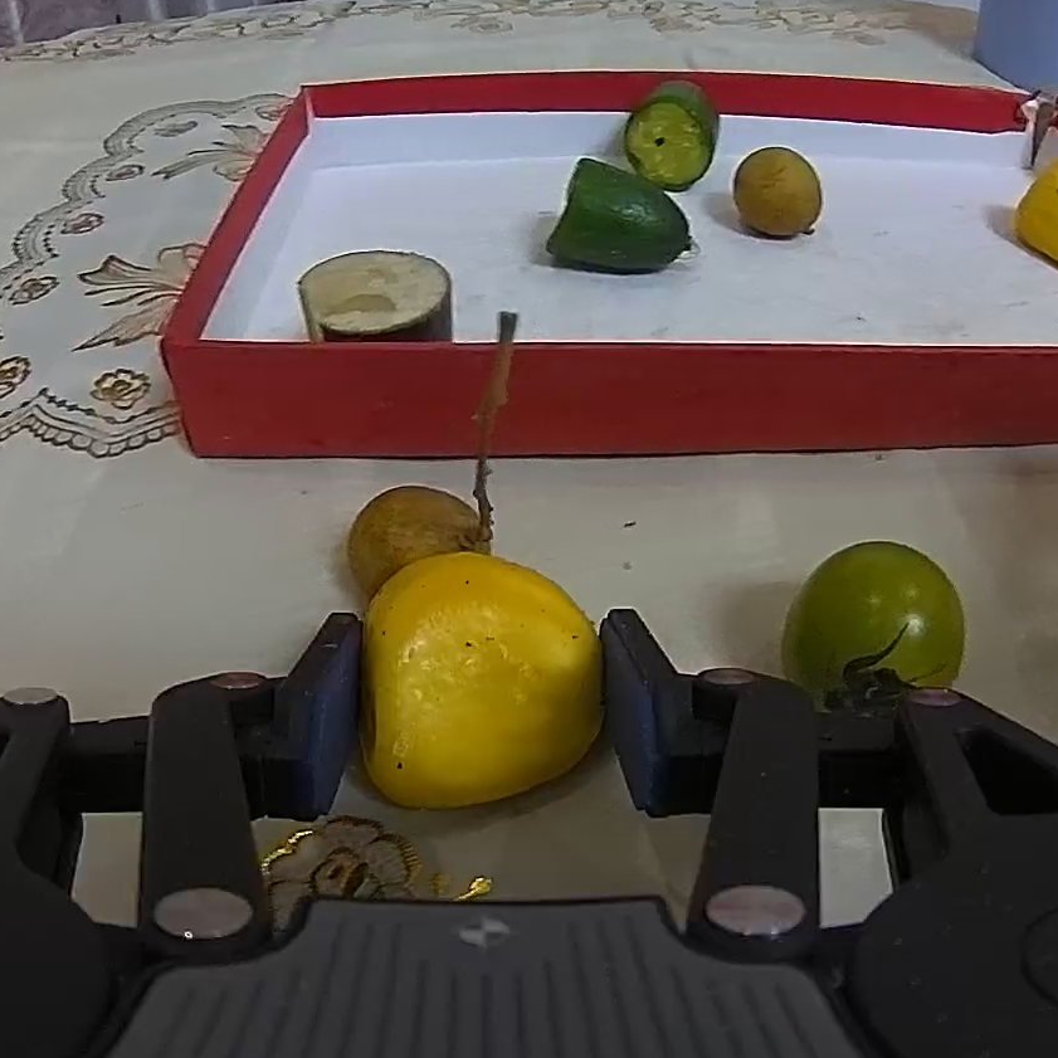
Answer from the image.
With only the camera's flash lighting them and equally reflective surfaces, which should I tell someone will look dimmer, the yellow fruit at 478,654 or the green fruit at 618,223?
The green fruit
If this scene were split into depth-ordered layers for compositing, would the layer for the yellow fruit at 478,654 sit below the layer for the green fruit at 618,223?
No
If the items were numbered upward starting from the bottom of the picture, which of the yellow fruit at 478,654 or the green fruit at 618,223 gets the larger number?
The green fruit
